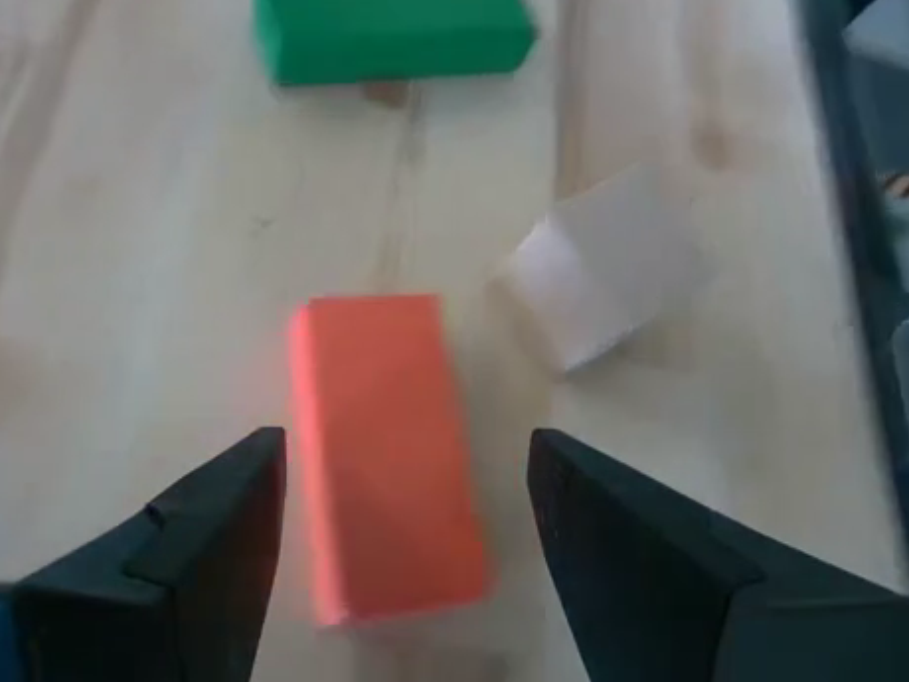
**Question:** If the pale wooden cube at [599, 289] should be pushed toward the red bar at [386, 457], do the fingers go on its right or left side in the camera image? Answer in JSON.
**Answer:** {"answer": "right"}

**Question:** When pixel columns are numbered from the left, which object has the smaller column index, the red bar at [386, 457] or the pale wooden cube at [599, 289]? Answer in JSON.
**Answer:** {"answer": "the red bar"}

